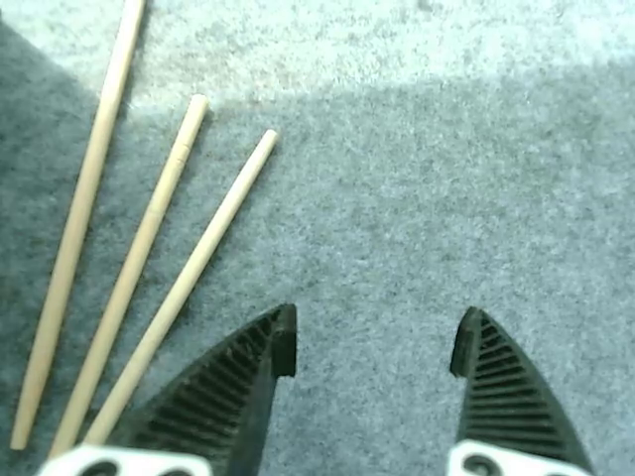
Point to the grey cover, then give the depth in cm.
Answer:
(417, 179), 17.2 cm

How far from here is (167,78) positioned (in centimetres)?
16.4

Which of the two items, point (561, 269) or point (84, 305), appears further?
point (561, 269)

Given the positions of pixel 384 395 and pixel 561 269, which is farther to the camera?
pixel 561 269

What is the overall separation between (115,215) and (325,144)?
0.078 meters

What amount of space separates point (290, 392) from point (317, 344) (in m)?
0.017

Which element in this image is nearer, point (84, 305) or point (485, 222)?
point (84, 305)

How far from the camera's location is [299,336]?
0.150 metres

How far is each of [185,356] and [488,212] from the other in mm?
122

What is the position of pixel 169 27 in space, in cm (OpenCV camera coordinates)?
(-5.9, -8.0, 17.0)

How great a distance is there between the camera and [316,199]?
0.163 metres

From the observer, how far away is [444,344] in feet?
0.517

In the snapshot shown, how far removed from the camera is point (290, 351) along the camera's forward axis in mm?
114

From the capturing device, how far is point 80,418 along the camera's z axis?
13.2 centimetres

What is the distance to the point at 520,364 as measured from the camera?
0.327ft

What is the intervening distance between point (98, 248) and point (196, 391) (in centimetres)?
7.8

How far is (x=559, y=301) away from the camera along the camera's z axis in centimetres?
17.0

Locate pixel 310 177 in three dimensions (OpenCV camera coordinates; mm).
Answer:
(-5, -23, 164)
